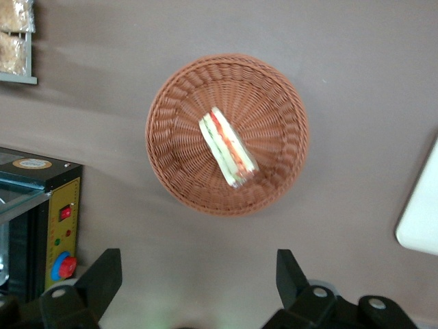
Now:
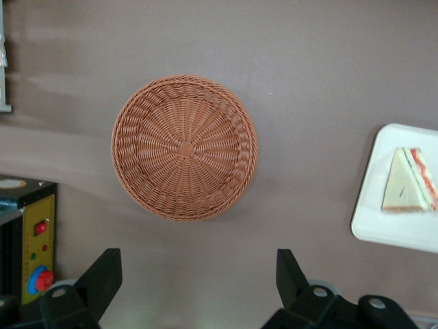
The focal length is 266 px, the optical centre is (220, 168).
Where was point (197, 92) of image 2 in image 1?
[244, 75]
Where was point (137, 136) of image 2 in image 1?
[173, 119]
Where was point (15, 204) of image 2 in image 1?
[42, 187]
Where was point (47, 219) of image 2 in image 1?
[72, 204]
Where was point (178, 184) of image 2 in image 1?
[214, 174]
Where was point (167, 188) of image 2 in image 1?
[201, 179]
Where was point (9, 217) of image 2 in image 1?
[36, 201]
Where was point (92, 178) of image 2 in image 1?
[120, 162]
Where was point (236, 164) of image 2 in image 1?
[280, 158]
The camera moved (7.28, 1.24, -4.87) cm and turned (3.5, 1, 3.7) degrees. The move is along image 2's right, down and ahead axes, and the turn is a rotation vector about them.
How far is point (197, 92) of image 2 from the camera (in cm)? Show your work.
Same point in image 1: (244, 75)
Lens distortion: small
With the camera's turn undone = (244, 75) rotated by (-3.5, -1, -3.7) degrees = (234, 92)
Parallax in x = 234 - 197 = 37 px
Pixels from centre = 234 - 220 = 14 px
Depth = (focal length * move right - pixels from centre * move ahead) / parallax = (266 * 7.28 - 14 * (-4.87)) / 37 = (1936.48 - (-68.18)) / 37 = 2004.66 / 37 = 54.2 cm
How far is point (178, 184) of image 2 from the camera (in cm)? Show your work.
Same point in image 1: (214, 174)
Lens distortion: small
With the camera's turn undone = (214, 174) rotated by (-3.5, -1, -3.7) degrees = (210, 191)
Parallax in x = 210 - 178 = 32 px
Pixels from centre = 210 - 220 = -10 px
Depth = (focal length * move right - pixels from centre * move ahead) / parallax = (266 * 7.28 - (-10) * (-4.87)) / 32 = (1936.48 - 48.7) / 32 = 1887.78 / 32 = 59.0 cm
